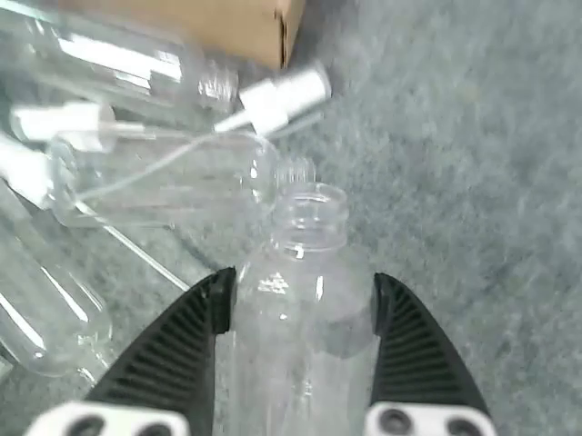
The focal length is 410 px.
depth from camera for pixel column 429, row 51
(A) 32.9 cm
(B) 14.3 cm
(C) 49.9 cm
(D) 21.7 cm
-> (D) 21.7 cm
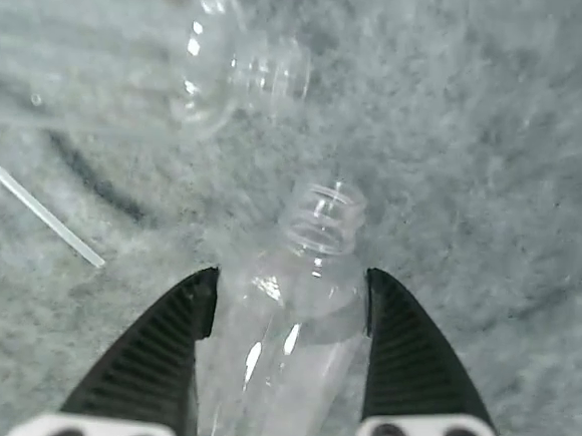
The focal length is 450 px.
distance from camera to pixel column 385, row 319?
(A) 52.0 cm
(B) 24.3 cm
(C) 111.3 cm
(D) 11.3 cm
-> (D) 11.3 cm
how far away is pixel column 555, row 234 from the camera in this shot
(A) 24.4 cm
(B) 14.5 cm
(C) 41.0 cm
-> (B) 14.5 cm
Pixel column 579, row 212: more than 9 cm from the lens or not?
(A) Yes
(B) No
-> (A) Yes
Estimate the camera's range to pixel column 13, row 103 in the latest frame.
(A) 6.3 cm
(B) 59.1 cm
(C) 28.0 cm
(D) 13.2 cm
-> (D) 13.2 cm
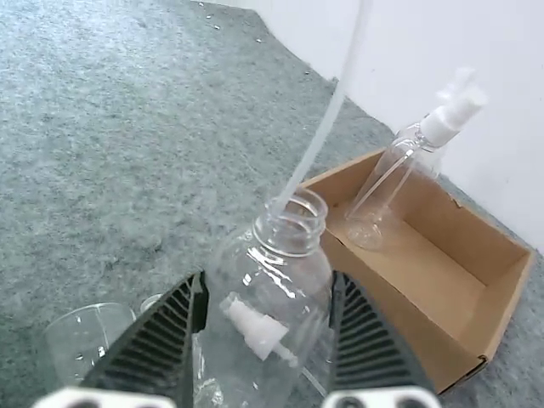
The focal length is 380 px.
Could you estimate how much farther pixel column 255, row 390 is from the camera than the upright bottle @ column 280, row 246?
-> 2.1 cm
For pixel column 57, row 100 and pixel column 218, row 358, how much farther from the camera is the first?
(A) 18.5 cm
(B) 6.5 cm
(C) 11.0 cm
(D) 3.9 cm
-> (A) 18.5 cm
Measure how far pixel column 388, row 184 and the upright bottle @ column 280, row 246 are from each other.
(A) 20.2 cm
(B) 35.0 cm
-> (A) 20.2 cm
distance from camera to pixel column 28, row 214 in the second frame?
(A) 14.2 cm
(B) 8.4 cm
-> (A) 14.2 cm
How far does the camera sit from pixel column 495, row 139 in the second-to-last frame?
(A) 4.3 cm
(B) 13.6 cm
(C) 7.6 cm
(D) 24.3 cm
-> (B) 13.6 cm
